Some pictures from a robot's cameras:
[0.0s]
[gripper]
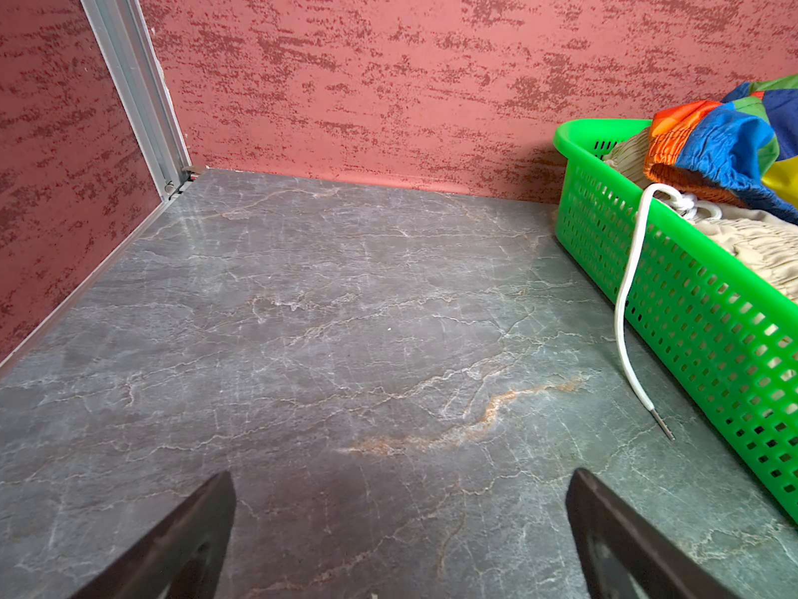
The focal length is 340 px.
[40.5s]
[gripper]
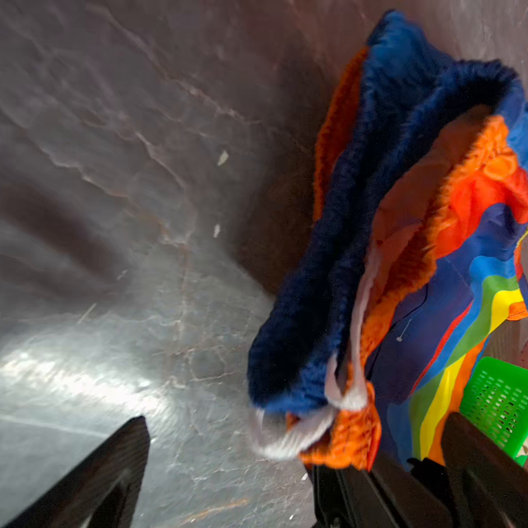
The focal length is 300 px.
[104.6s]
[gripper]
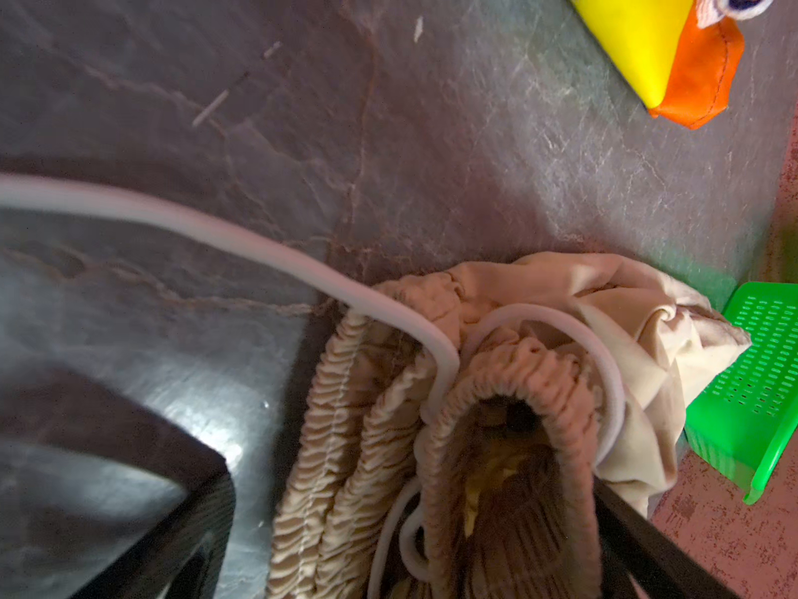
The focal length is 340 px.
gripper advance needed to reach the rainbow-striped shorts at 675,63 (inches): 4
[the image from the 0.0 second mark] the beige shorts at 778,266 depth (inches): 8
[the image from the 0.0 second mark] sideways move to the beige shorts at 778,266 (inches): right by 9
